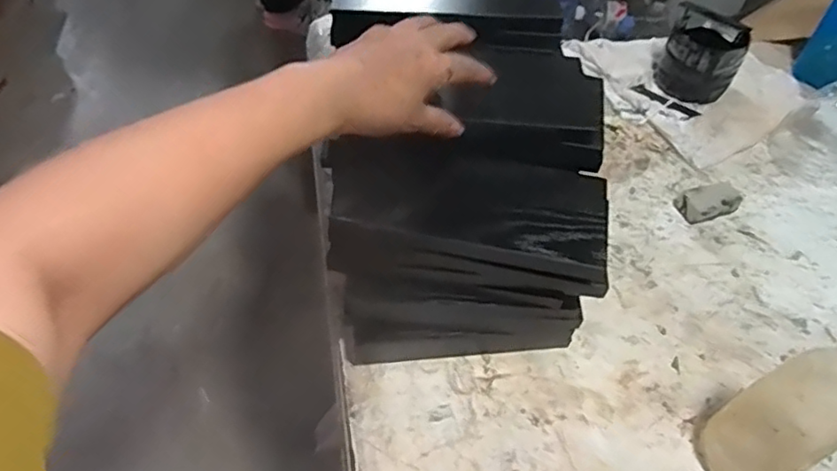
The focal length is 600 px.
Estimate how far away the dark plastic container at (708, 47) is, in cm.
83.9
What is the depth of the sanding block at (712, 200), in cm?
72.3
